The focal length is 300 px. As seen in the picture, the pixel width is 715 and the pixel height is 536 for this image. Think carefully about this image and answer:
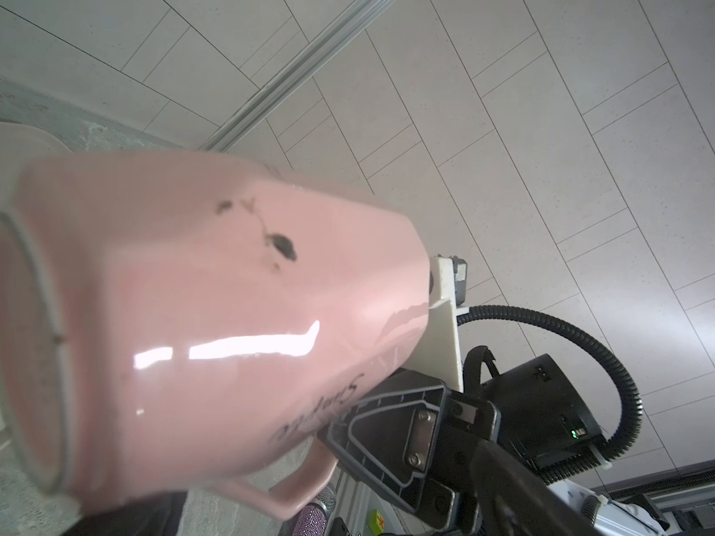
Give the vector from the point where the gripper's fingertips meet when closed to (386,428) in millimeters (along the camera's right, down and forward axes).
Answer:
(23, 32, 76)

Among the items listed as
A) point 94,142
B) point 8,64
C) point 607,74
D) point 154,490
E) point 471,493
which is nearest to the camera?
point 154,490

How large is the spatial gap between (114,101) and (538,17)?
2.483 feet

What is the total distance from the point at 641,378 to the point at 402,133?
26.00 inches

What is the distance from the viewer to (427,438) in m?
0.174

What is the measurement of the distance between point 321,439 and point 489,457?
0.079m

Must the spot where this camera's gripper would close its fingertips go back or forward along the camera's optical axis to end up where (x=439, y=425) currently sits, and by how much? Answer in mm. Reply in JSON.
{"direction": "forward", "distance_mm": 91}

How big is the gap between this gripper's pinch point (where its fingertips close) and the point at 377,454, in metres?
0.084

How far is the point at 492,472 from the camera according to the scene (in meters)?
0.083

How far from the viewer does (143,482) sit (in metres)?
0.055

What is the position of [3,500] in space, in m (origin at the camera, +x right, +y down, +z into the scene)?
(-0.259, 0.159, 0.190)

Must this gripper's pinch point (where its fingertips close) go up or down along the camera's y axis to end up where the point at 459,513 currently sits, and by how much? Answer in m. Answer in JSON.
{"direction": "down", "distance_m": 0.071}

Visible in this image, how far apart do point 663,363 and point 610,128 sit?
43.3 cm

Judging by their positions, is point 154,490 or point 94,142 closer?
point 154,490

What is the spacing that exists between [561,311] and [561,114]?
35.4 cm

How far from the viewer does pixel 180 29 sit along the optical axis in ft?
1.431

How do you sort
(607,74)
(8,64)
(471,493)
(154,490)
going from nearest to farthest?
(154,490)
(471,493)
(8,64)
(607,74)

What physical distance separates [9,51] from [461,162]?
69.1 cm

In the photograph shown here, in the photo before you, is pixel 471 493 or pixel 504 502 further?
pixel 471 493

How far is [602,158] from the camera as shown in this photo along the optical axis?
60.7 cm

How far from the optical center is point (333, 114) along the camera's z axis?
65.8 centimetres

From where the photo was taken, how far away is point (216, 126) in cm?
64.0

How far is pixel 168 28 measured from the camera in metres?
0.427

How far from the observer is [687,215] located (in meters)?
0.597

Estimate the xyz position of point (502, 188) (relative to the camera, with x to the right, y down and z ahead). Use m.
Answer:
(0.284, -0.145, 0.625)

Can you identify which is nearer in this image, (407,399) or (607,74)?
(407,399)

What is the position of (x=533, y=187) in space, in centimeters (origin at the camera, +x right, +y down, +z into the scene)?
(34.0, -14.6, 62.2)
